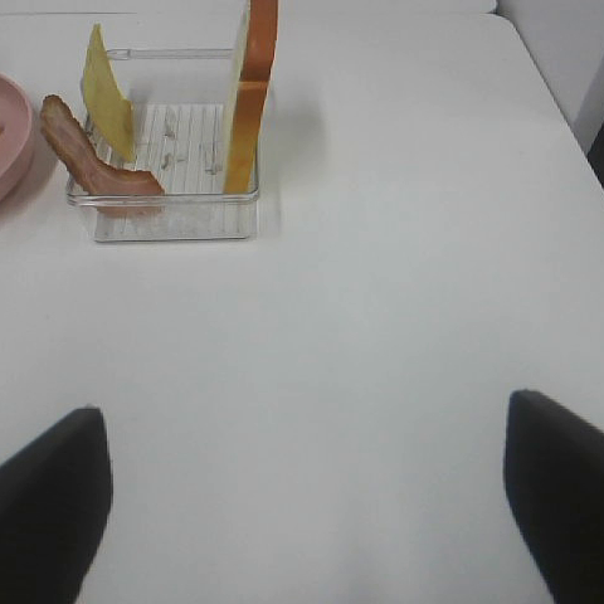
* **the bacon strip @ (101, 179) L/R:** Left.
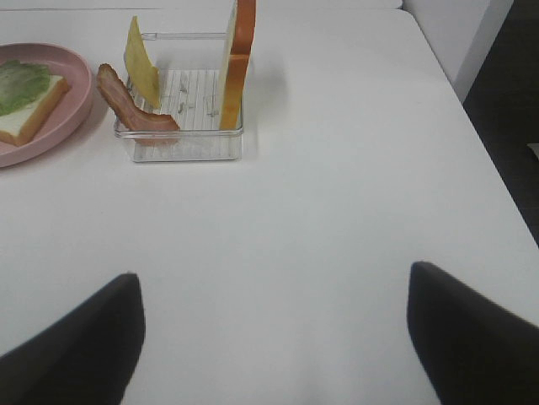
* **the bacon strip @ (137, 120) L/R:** Left.
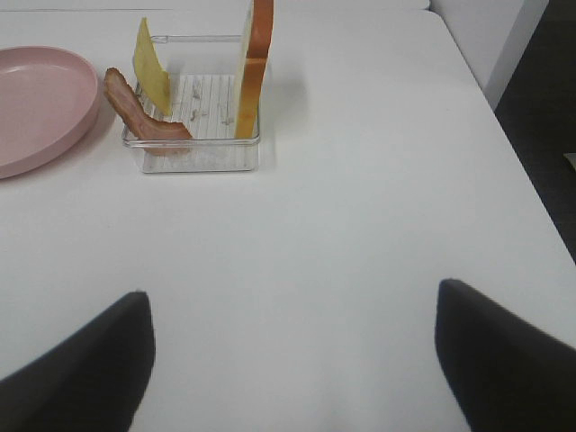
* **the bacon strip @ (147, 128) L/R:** Left.
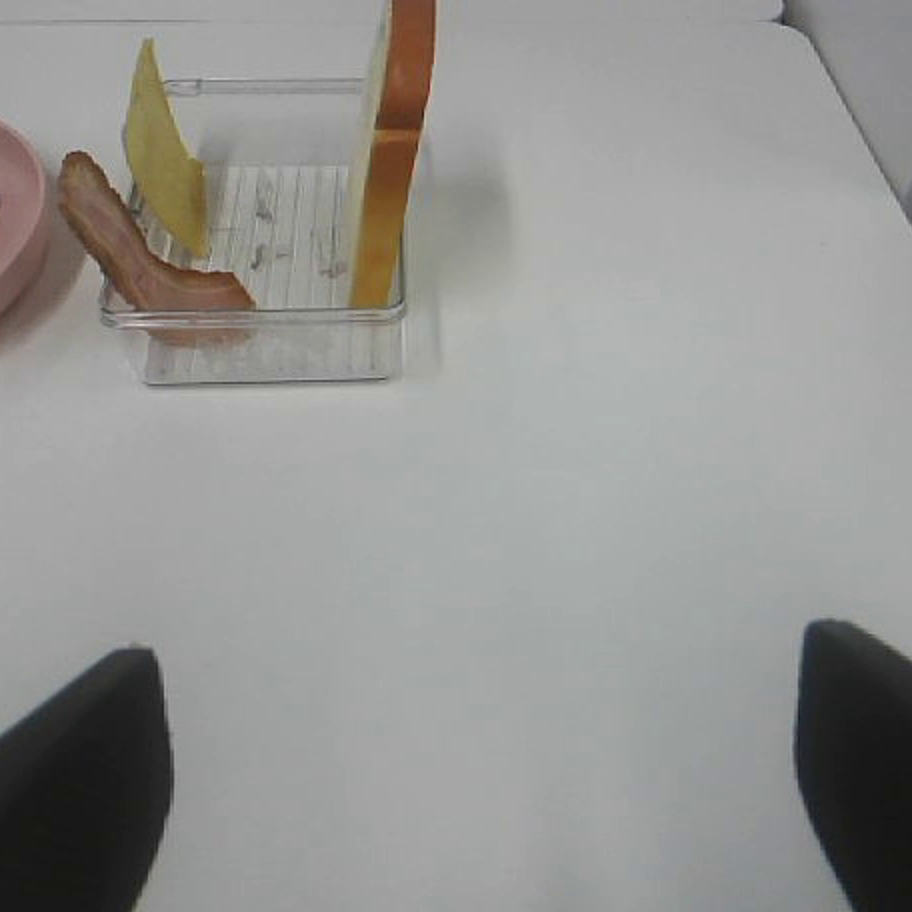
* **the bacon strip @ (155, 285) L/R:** Left.
